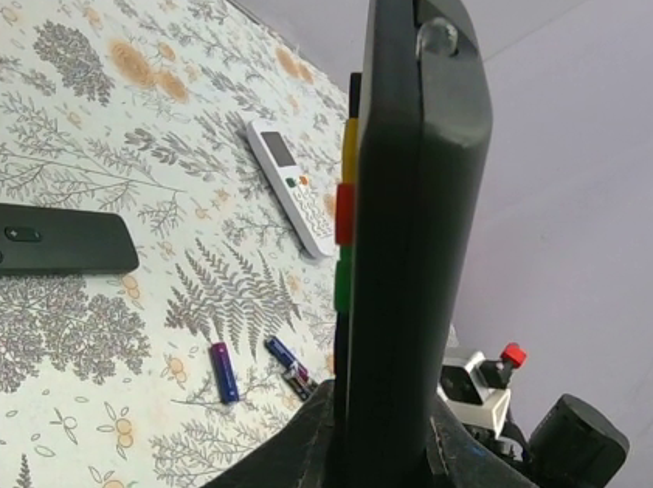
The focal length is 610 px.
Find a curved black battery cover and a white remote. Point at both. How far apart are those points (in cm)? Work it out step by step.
Curved black battery cover: at (424, 126), depth ≈ 5.5 cm
White remote: at (303, 208), depth ≈ 56.9 cm
Gap across the image ≈ 12.3 cm
Depth gap = 56.9 - 5.5 = 51.4 cm
Distance = √(gap across the image² + depth gap²) = √(12.3² + 51.4²) = 52.9 cm
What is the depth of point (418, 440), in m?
0.085
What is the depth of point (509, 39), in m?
0.906
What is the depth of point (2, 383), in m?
0.286
